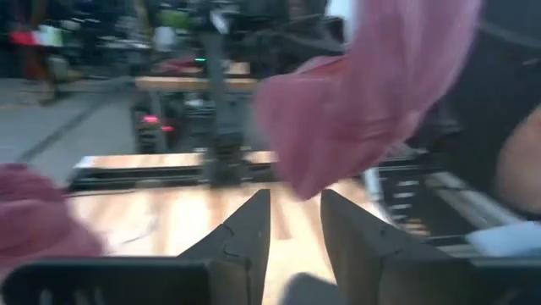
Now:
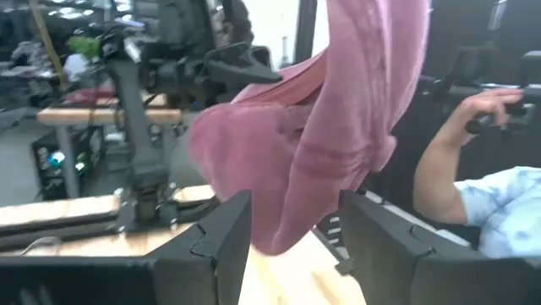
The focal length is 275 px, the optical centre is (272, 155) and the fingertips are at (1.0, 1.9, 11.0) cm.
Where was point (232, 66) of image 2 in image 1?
[301, 38]
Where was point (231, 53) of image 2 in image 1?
[304, 26]
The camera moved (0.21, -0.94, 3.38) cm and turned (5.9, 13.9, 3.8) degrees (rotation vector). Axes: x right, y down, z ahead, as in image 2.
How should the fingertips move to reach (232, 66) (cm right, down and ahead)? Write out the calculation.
In image 1: (301, 38)
Lens distortion: small
With the camera's turn undone = (301, 38) rotated by (-5.9, -13.9, -3.8) degrees = (227, 70)
Shift in x = 227 - 232 = -5 px, too small to triangulate
Estimated depth ~ 29.0 cm
Right of the camera = (x - centre x) * depth / focal length = (232 - 272) * 29.0 / 275 = -4.2 cm
Down from the camera = (y - centre y) * depth / focal length = (66 - 155) * 29.0 / 275 = -9.4 cm
From the fingertips = (right, down, depth) - fingertips = (-4.2, -9.4, 29.0) - (1.0, 1.9, 11.0) = (-5.2, -11.3, 18.0) cm
If I closed now, would that point be between the fingertips? no
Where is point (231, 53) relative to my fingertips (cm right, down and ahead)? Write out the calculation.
In image 1: (304, 26)
Lens distortion: small
With the camera's turn undone = (304, 26) rotated by (-5.9, -13.9, -3.8) degrees = (230, 59)
Shift in y = 59 - 53 = 6 px, too small to triangulate
Estimated depth ~ 28.7 cm
Right of the camera = (x - centre x) * depth / focal length = (231 - 272) * 28.7 / 275 = -4.3 cm
Down from the camera = (y - centre y) * depth / focal length = (53 - 155) * 28.7 / 275 = -10.6 cm
From the fingertips = (right, down, depth) - fingertips = (-4.3, -10.6, 28.7) - (1.0, 1.9, 11.0) = (-5.3, -12.5, 17.7) cm
If I closed now, would that point be between the fingertips? no
